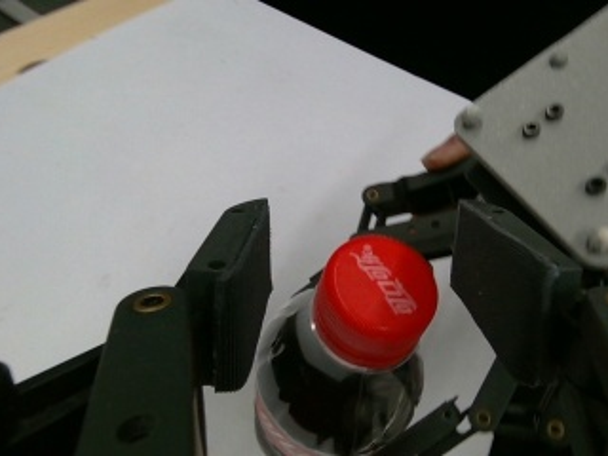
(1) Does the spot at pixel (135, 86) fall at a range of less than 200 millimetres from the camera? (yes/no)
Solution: no
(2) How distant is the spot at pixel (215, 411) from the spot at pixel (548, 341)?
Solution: 229 millimetres
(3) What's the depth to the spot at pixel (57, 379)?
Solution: 70 millimetres
